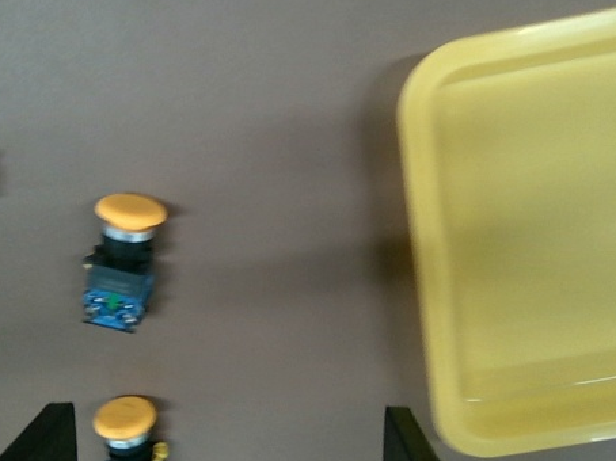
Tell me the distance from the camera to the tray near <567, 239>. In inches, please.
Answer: 13.5
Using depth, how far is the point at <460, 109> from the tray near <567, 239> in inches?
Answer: 4.4
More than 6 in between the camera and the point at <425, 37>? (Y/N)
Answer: Y
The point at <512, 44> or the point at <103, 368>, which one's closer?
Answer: point at <512, 44>
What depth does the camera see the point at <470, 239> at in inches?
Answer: 13.3
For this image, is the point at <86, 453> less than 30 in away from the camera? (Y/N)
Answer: Y
